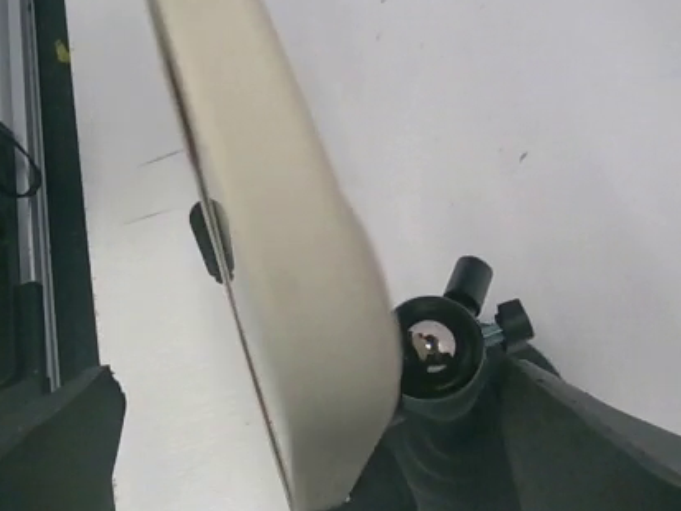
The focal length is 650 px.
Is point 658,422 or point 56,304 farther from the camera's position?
point 56,304

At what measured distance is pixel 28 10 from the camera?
1.723 ft

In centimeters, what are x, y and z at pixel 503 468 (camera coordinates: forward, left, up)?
(29.9, -7.7, -10.1)

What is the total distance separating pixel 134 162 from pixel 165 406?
6.68 inches

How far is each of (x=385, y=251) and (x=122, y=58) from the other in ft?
0.830

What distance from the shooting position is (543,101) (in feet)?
1.271

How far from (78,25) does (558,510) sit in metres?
0.503

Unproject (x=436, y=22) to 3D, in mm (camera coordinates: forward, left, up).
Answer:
(428, -61, 150)

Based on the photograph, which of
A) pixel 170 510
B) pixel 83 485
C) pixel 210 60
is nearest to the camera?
pixel 210 60

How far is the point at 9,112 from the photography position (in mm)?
467

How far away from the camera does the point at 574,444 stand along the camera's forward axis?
0.346 feet

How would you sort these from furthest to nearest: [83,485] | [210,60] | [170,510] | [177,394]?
[177,394] → [170,510] → [83,485] → [210,60]

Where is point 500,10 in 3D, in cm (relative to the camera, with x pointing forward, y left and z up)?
(42.1, -10.1, 15.4)

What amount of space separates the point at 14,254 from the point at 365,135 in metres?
0.238

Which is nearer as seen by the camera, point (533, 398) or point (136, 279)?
point (533, 398)

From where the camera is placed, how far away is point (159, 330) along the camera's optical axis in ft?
1.229

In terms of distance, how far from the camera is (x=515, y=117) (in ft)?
1.268

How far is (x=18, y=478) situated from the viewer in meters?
0.092

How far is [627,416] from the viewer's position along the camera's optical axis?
10.6 cm

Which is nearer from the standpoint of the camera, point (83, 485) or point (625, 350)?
point (83, 485)

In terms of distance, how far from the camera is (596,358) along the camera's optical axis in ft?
1.055

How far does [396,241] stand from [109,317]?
0.587 feet

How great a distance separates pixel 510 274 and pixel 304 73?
193mm
